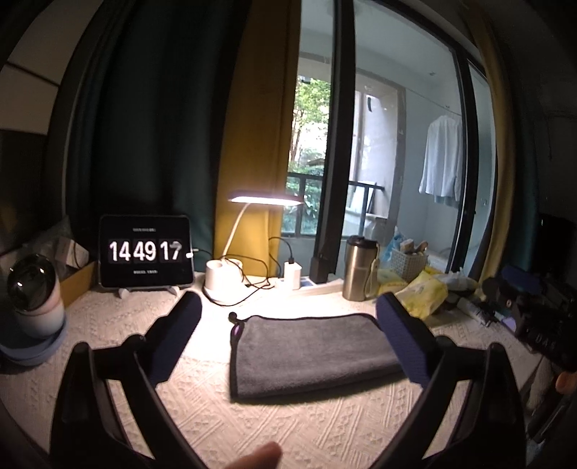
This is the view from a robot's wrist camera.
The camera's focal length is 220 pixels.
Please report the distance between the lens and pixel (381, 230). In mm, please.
Roughly 2340 millimeters.

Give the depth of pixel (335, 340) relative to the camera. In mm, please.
Its depth is about 371 millimeters.

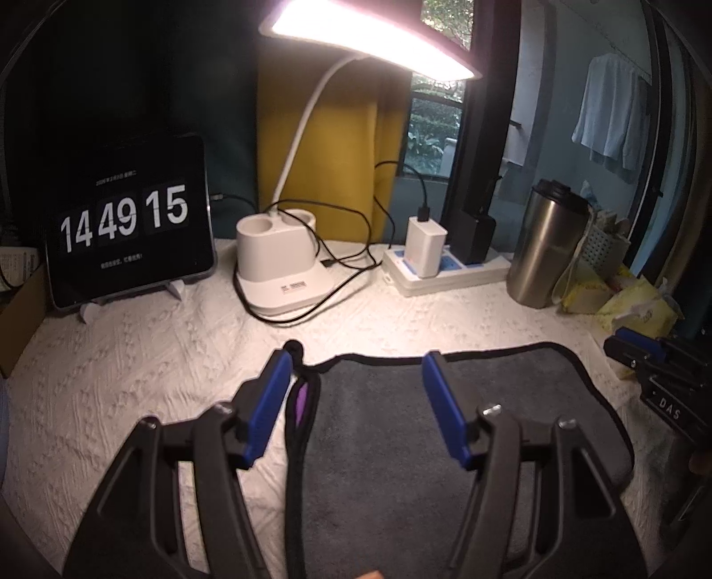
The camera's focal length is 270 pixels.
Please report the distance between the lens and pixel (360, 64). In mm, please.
Roughly 204 millimeters.

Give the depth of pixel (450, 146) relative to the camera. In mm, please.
Its depth is about 1946 millimeters.

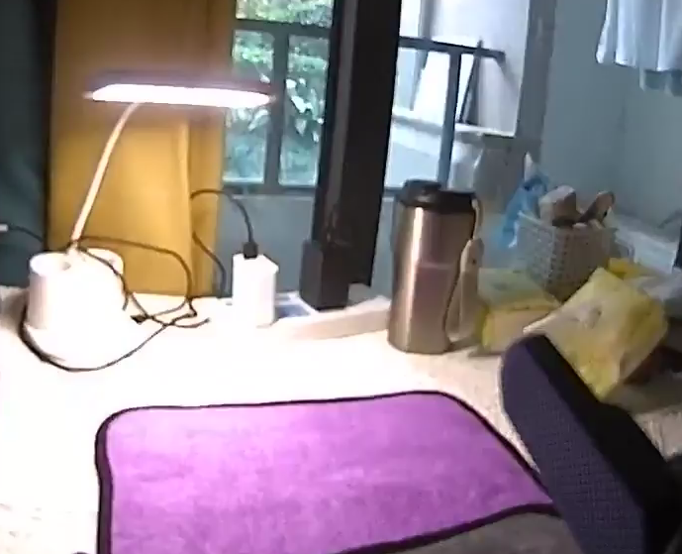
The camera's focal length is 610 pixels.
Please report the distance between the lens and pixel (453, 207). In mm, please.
Roughly 563 millimeters.

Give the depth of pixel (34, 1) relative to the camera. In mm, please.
Its depth is about 466 millimeters.

